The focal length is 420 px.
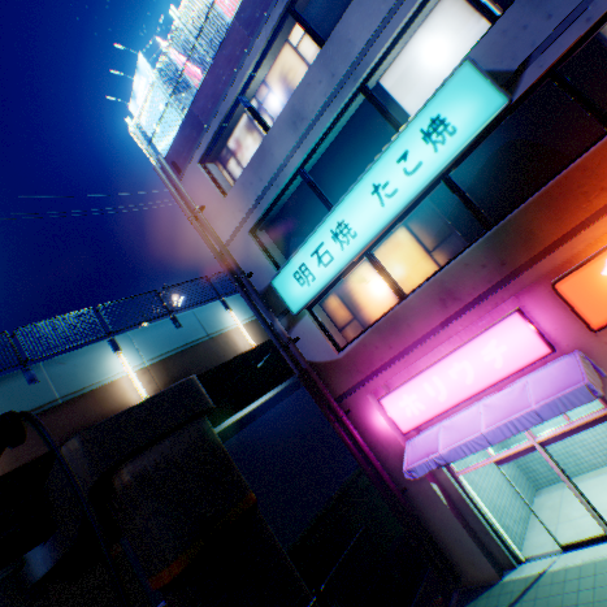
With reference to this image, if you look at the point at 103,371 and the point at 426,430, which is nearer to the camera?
the point at 426,430

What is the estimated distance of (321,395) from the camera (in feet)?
42.2

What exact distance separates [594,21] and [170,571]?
15.2 meters

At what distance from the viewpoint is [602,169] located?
23.5 feet

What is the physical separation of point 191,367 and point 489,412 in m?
10.4

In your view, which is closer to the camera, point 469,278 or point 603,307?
point 603,307

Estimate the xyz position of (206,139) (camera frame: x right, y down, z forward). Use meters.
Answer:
(-3.09, -5.24, 12.89)

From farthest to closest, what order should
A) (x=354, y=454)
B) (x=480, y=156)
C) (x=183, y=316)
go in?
(x=183, y=316) > (x=354, y=454) > (x=480, y=156)

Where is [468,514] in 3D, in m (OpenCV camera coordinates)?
(4.30, 5.40, 11.24)

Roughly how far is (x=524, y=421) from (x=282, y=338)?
22.9ft

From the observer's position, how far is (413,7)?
8.22m

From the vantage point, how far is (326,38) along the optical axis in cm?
1023

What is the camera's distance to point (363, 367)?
11624 mm

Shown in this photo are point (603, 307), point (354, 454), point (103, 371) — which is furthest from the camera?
point (103, 371)

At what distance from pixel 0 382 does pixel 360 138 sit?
39.2 ft

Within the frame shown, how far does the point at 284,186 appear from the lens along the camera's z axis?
11691mm

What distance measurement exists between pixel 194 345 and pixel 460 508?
10435mm

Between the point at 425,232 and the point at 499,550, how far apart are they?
27.0 feet

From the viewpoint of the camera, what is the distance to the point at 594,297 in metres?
7.94

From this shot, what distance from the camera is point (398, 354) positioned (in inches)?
427

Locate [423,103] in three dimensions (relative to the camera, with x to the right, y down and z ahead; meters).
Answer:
(2.81, -4.71, 9.26)

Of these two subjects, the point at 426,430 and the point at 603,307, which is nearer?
the point at 603,307

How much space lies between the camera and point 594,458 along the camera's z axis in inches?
467
